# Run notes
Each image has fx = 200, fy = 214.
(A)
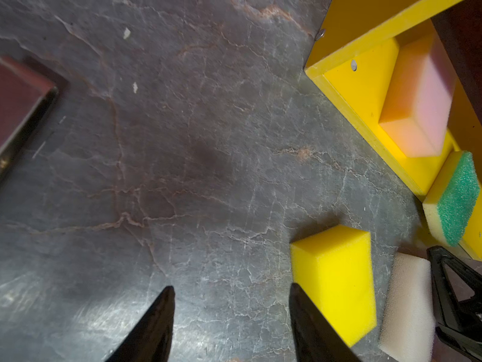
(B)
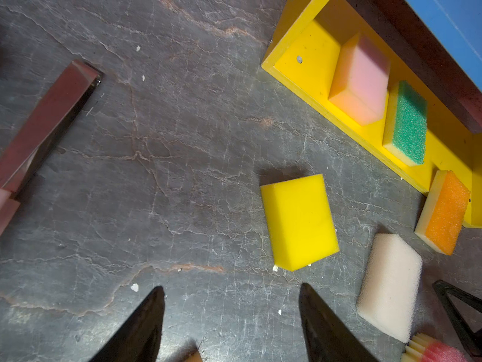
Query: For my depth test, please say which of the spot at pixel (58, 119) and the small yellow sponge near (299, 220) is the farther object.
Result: the small yellow sponge near (299, 220)
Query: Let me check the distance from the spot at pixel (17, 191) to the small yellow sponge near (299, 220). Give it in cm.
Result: roughly 23.9 cm
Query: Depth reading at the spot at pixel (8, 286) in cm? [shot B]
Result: roughly 13.8 cm
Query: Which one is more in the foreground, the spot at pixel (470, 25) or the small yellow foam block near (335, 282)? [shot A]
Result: the small yellow foam block near (335, 282)
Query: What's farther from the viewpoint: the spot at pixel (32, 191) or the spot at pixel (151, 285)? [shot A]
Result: the spot at pixel (151, 285)
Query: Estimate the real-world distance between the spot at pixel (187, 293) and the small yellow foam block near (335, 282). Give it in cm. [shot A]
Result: roughly 11.6 cm
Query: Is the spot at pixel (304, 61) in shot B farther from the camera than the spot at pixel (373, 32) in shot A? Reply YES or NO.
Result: YES
